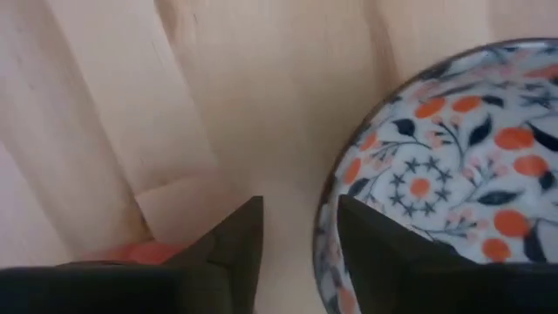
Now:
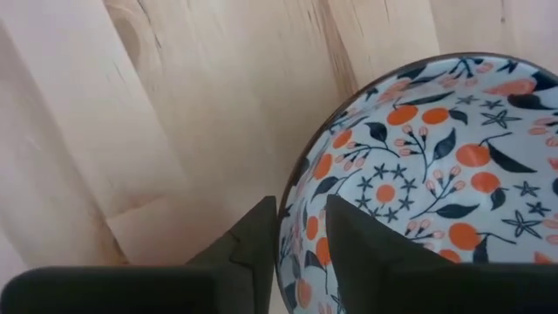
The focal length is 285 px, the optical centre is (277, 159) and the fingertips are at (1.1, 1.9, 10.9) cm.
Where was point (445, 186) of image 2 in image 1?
[484, 173]
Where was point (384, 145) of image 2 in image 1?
[414, 139]
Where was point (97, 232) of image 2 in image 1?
[125, 207]
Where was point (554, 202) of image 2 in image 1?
out of view
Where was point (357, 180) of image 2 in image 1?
[388, 177]
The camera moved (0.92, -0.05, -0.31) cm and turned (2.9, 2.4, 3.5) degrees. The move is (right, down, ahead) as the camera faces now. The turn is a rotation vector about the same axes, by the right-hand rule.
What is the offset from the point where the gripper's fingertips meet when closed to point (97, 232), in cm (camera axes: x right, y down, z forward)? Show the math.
Match in image 1: (125, 207)
Lens distortion: small, but the shift is too small to rely on once the turn is undone
Depth by eye ≈ 13.8 cm
Right of the camera ≈ -8.9 cm
Down from the camera ≈ 3.6 cm
From the fingertips = (right, down, depth) − fingertips = (-8.9, 3.6, 13.8) − (1.1, 1.9, 10.9) = (-10.0, 1.7, 2.9) cm
Is that point where the fingertips would close? no
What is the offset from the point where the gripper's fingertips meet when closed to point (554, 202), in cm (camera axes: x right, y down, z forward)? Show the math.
Match in image 1: out of view, so can't triangulate
Depth by eye ≈ 11.0 cm
Right of the camera = (x − centre x) × depth ÷ focal length = (554 − 277) × 11.0 ÷ 285 = 10.7 cm
Down from the camera = (y − centre y) × depth ÷ focal length = (202 − 159) × 11.0 ÷ 285 = 1.7 cm
From the fingertips = (right, down, depth) − fingertips = (10.7, 1.7, 11.0) − (1.1, 1.9, 10.9) = (9.6, -0.2, 0.1) cm
Is that point where the fingertips would close? no
